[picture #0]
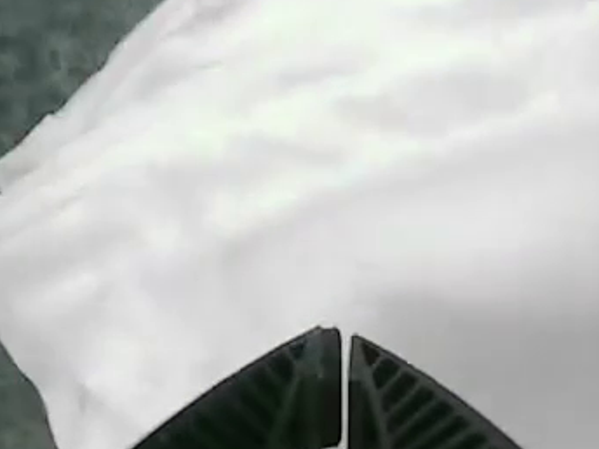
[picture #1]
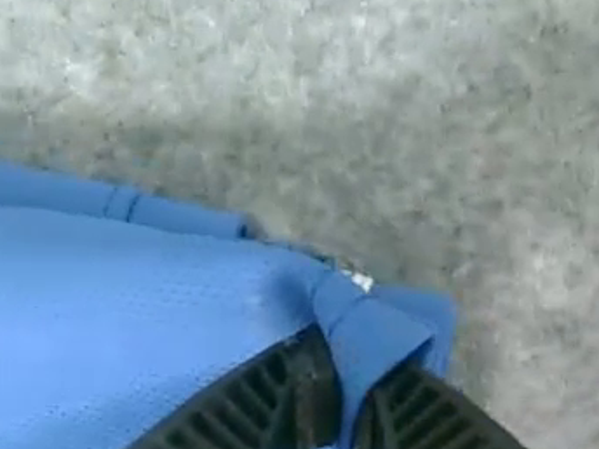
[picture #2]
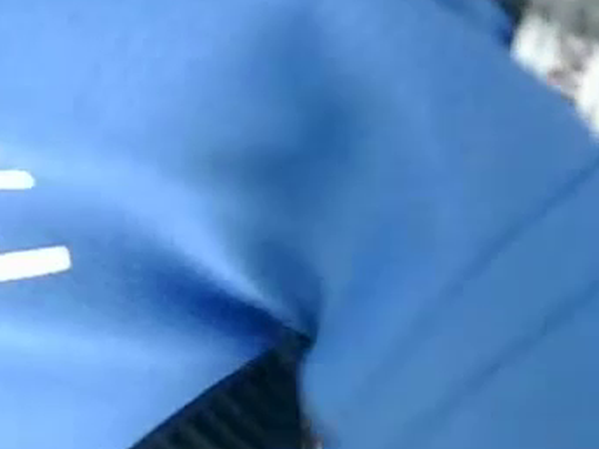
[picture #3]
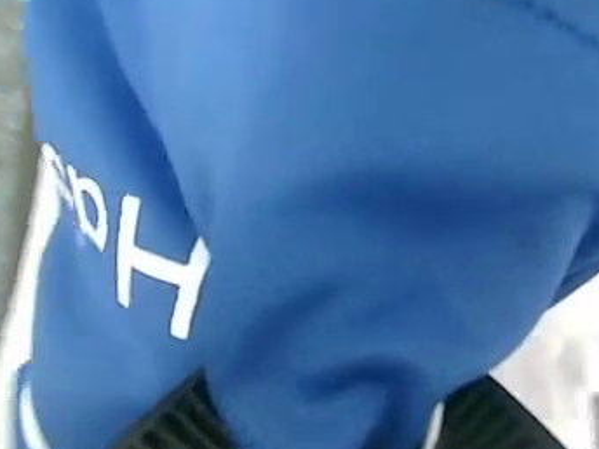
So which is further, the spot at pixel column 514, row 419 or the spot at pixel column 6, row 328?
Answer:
The spot at pixel column 6, row 328.
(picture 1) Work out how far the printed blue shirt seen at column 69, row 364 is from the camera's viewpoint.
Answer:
Around 136 millimetres.
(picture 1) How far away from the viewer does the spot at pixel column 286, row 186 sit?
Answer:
Around 157 millimetres.
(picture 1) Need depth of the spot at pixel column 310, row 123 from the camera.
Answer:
Around 153 millimetres.
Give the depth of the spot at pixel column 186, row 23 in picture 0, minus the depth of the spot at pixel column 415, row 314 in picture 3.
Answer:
53 millimetres.
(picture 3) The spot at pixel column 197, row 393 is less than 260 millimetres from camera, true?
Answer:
Yes.
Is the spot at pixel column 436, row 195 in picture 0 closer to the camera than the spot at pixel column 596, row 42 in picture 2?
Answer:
No.
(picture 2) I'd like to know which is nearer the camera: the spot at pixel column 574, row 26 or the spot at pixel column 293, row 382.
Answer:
The spot at pixel column 574, row 26.
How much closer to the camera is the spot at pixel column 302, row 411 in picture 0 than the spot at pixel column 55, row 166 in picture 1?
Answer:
46 millimetres.
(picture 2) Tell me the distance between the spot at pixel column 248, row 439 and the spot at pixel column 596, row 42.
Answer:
Around 66 millimetres.
